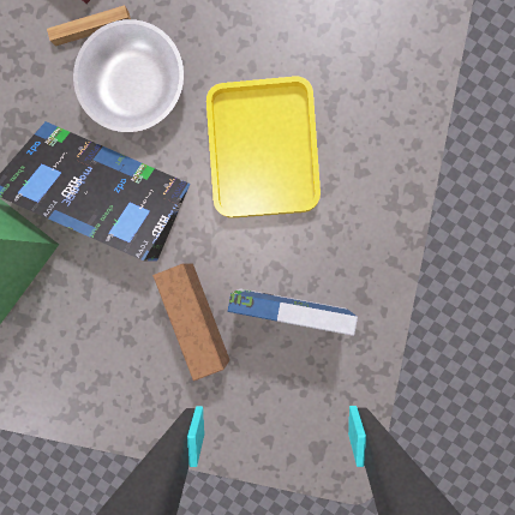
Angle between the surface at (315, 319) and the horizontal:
1°
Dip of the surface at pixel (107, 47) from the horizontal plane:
48°
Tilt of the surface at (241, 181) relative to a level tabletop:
0°
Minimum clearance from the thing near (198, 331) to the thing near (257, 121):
0.042 meters
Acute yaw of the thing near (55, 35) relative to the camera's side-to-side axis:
15°
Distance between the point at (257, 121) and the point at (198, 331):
0.158 meters
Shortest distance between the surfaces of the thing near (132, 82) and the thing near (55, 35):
0.011 meters
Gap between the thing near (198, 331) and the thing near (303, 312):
0.020 meters
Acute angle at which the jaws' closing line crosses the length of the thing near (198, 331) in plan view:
69°
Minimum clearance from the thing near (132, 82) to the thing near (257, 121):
0.018 meters
